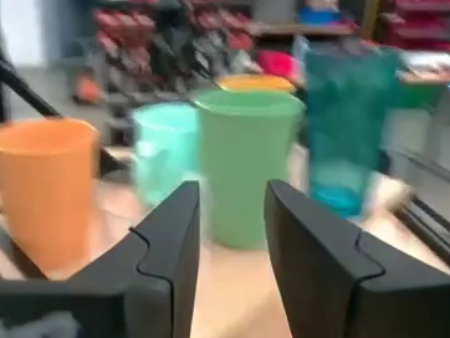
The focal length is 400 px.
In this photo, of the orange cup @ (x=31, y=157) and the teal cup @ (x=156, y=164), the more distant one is the teal cup.
